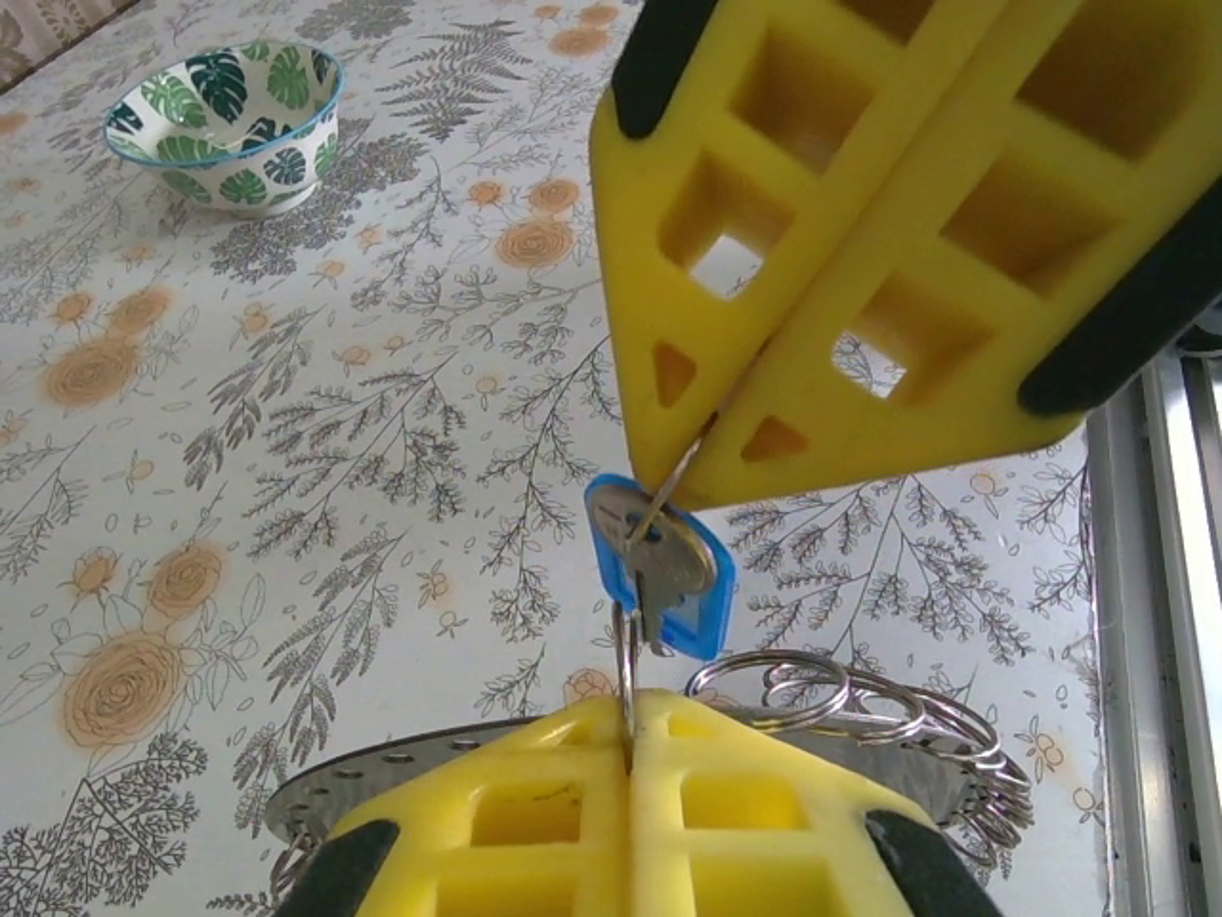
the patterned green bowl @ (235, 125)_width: 11.6 cm
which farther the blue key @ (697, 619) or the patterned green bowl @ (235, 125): The patterned green bowl
